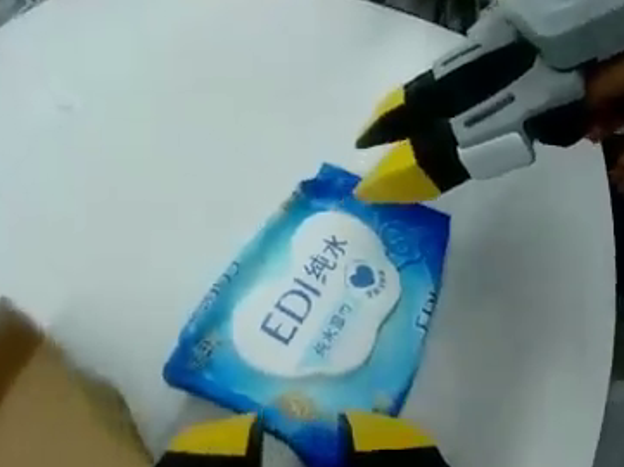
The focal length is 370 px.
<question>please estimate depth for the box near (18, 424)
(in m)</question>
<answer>Measured from the camera, the box near (18, 424) is 0.155 m away.</answer>
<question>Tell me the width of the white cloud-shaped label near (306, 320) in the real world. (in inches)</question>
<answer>For the white cloud-shaped label near (306, 320), the width is 2.5 in.</answer>
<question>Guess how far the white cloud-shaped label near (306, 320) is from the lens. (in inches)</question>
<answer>In this image, the depth of the white cloud-shaped label near (306, 320) is roughly 7.5 in.</answer>
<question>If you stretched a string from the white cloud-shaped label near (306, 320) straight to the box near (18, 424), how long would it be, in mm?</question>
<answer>The segment joining the white cloud-shaped label near (306, 320) and the box near (18, 424) has a length of 194 mm.</answer>
